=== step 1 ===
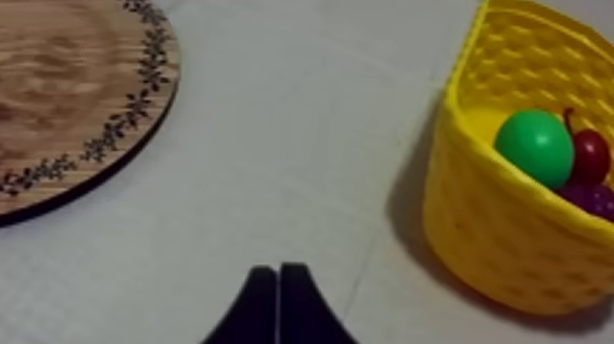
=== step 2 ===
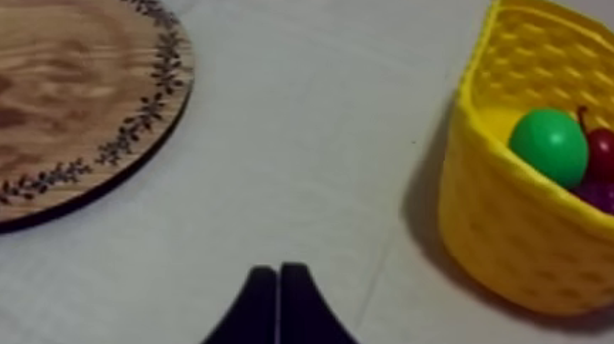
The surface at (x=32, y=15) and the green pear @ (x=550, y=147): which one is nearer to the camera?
The green pear @ (x=550, y=147), by the look of it.
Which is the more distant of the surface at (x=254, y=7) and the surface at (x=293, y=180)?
My answer is the surface at (x=254, y=7).
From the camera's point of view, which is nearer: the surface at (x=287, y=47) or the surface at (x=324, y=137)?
Closer: the surface at (x=324, y=137)
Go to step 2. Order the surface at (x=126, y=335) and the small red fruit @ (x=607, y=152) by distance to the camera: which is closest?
The closer one is the surface at (x=126, y=335).
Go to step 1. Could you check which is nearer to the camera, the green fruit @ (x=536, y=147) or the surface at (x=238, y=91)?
The green fruit @ (x=536, y=147) is nearer.
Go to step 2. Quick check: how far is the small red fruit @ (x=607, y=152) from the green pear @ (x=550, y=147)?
I'd say 7.9 centimetres.
